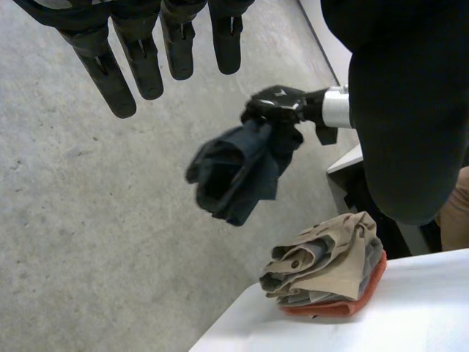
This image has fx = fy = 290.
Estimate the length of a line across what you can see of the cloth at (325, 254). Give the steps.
Physical span ≈ 18.8 cm
Endpoints: (272, 253), (364, 255)
Span in the image = sqrt((364 - 272)^2 + (255 - 253)^2) = 92 px
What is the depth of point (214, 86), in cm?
121.3
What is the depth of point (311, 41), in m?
2.448
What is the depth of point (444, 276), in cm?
53.4
